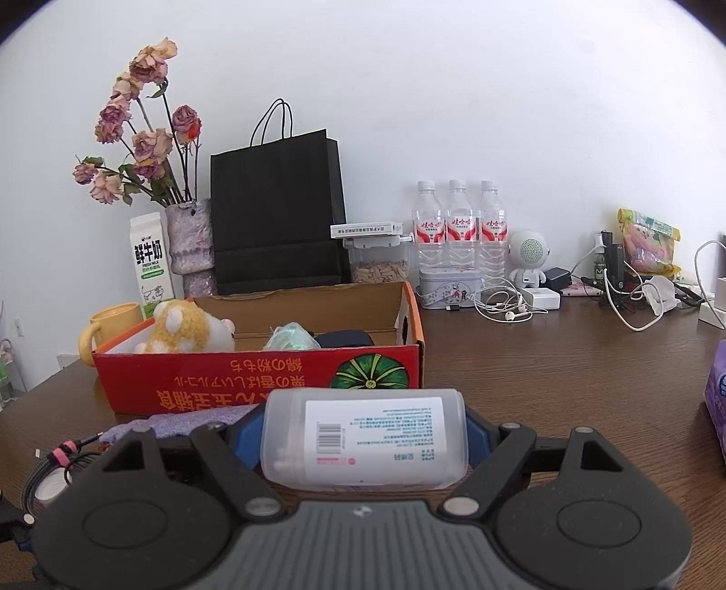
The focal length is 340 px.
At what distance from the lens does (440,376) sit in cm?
34.1

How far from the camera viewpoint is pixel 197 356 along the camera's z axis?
0.25 meters

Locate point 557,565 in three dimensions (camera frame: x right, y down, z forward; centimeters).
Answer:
(3.0, 3.7, 3.6)

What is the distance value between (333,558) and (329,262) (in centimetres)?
57.3

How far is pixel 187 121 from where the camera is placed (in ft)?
1.51

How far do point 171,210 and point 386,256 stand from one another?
44.9 cm

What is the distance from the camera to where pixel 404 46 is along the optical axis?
1.752 feet

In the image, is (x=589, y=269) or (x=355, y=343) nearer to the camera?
(x=355, y=343)

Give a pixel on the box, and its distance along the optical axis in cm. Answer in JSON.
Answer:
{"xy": [254, 377], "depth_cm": 25.5}

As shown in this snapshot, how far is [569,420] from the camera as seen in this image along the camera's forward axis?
238 mm

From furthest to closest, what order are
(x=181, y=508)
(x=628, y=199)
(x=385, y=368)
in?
(x=628, y=199) > (x=385, y=368) > (x=181, y=508)

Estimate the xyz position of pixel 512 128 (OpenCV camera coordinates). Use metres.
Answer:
(0.312, -0.417, 0.568)

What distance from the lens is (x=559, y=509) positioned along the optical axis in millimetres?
49

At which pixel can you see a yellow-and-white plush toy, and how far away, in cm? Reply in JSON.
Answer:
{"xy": [182, 329], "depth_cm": 30.4}

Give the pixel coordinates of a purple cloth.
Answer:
[182,422]

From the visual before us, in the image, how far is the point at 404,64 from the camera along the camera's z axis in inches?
21.66

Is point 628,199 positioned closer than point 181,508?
No

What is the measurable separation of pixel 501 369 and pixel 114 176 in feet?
2.48

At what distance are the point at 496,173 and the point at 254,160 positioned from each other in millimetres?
482

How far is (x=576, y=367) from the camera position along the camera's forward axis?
0.32m
